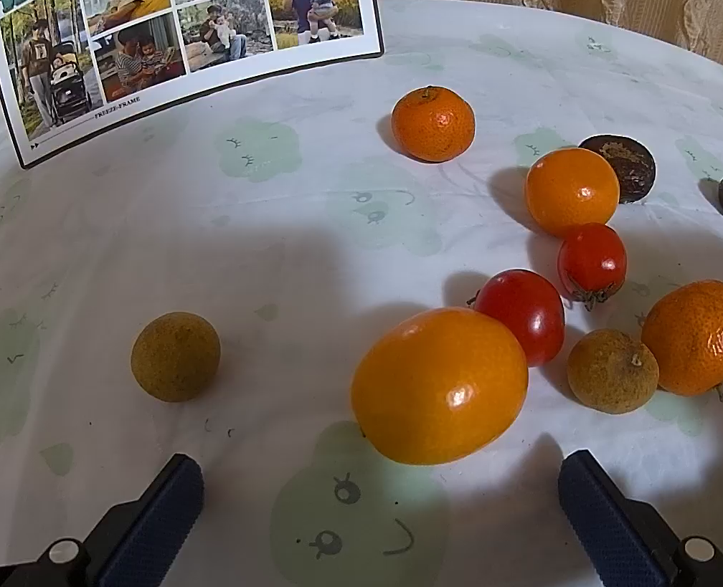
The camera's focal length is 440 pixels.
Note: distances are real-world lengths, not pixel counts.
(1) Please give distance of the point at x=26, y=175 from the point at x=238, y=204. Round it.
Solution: Straight line: 21 centimeters.
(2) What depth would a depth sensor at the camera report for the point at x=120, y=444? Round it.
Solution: Around 12 centimeters.
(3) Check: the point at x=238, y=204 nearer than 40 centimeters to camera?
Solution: Yes.
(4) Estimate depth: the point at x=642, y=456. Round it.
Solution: Close to 11 centimeters.
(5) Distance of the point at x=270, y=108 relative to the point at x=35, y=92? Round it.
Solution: About 19 centimeters apart.
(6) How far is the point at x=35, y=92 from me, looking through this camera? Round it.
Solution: It's 24 centimeters away.
